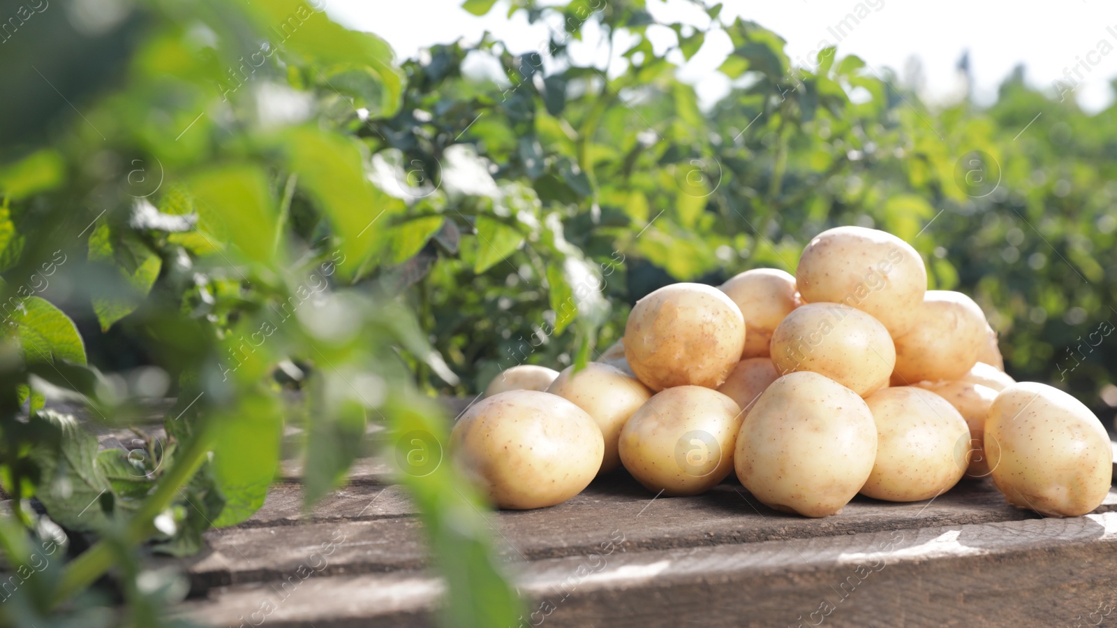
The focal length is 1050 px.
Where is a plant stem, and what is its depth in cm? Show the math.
Location: (137, 524)
Endpoints: (54, 605), (210, 430)
Size in the image = √((210 - 54)² + (605 - 430)²) = 234 px
Actual size ≈ 7.3 cm
Depth = focal length × actual size / size in the image = 1050 × 7.3 / 234 = 32.8 cm
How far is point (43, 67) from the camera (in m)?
0.235
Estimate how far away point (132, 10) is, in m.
0.248
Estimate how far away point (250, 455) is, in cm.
28.8
